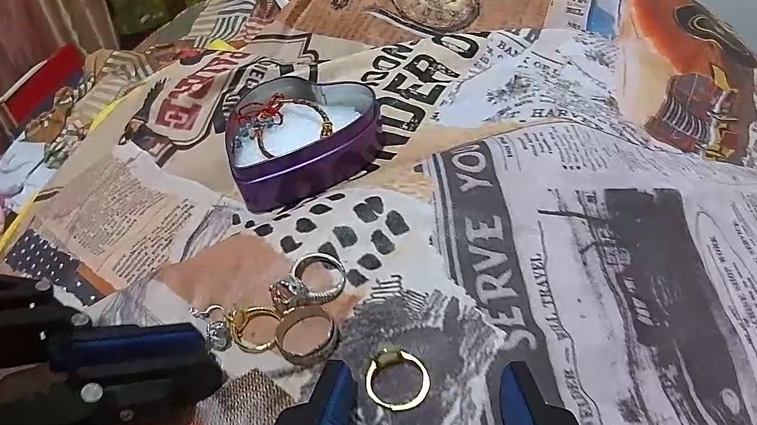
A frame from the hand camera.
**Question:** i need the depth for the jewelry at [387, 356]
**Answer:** 12.9 cm

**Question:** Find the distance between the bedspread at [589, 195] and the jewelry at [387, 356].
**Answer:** 12.7 cm

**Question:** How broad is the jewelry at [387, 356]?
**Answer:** 2.0 cm

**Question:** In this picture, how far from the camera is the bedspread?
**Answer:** 18.8 cm

